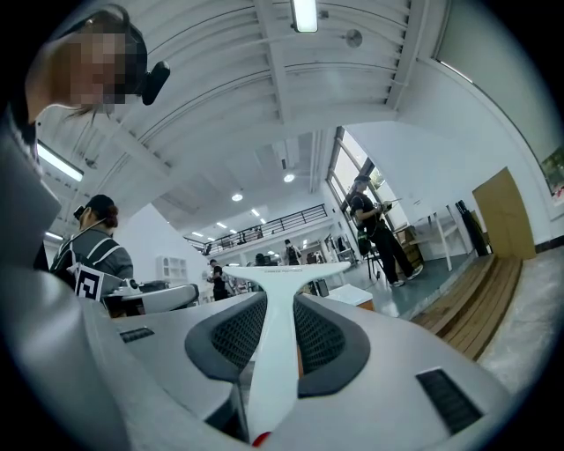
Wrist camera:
How far from the camera would you say the spot at pixel <167, 250> is?
3.23 m
Depth to the spot at pixel <278, 155>, please.
5.21 m
How far off is the spot at pixel <181, 188> from whoever took this picture?
5.54 m
I want to know how far the spot at pixel <273, 246> is from the camera.
7.18 m
Tell me which of the spot at pixel <296, 199> and the spot at pixel <368, 265> is more distant from the lens.
the spot at pixel <296, 199>
What's the range from the camera to the spot at pixel <317, 155>?
5.17 m
Could you tell me how far apart the spot at pixel <167, 250> and the spot at pixel <278, 155> really are?
5.32 m
